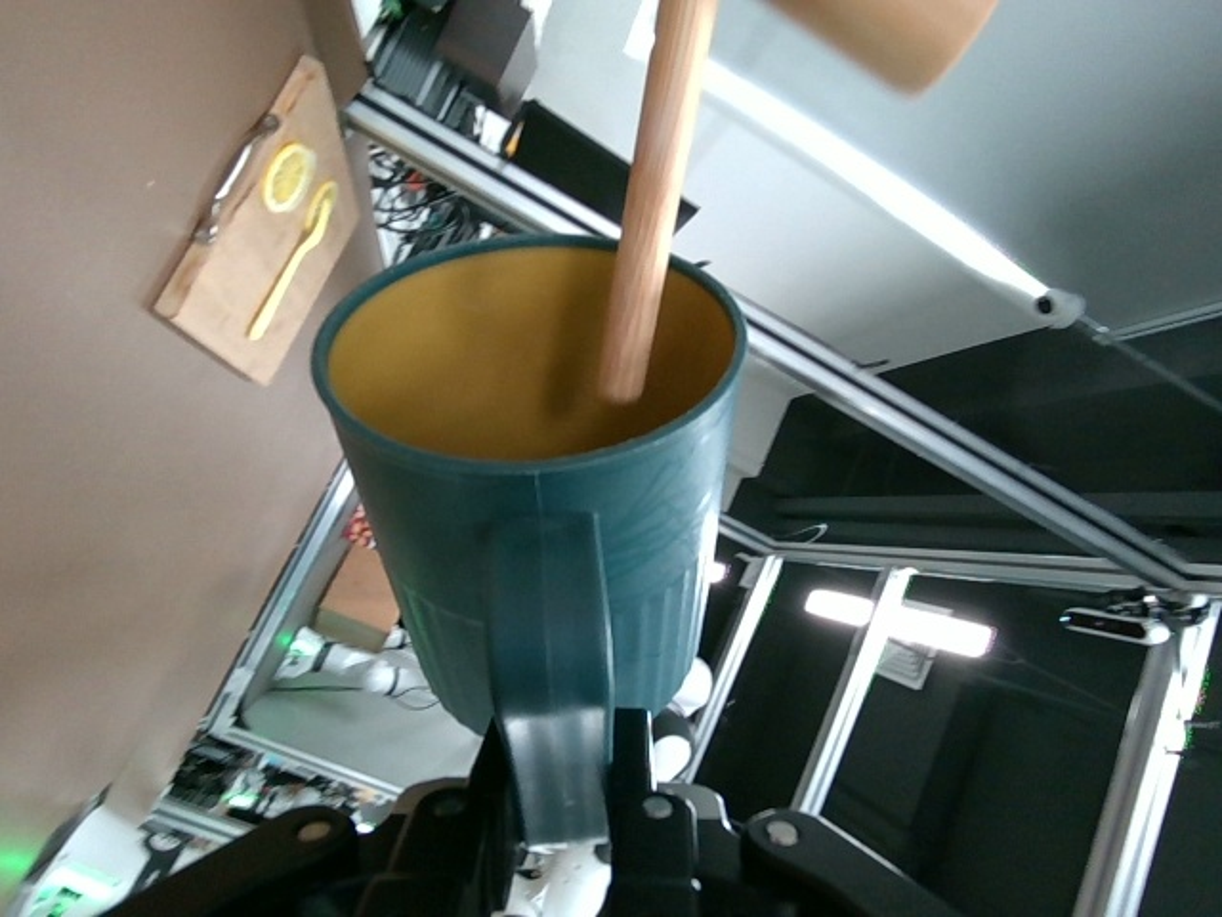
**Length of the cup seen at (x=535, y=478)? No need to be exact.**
~0.11 m

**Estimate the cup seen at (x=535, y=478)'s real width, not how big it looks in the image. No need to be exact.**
~0.07 m

